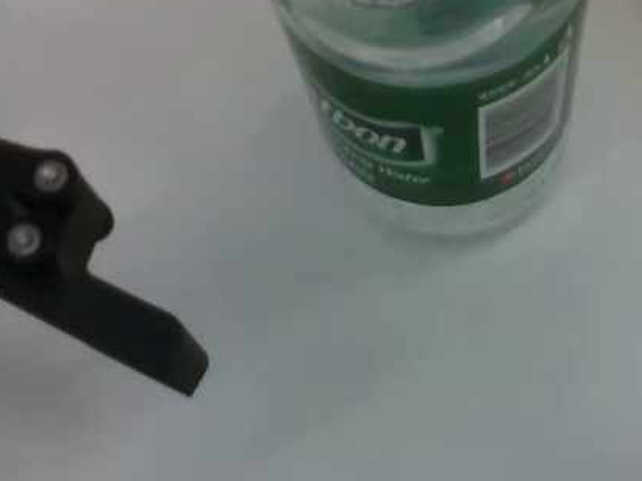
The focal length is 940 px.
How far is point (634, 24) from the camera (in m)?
0.255
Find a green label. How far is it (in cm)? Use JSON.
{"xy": [455, 144], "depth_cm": 18.3}
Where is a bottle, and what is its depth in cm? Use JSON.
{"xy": [438, 85], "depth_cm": 16.3}
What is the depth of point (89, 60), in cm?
25.8
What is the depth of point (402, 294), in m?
0.240
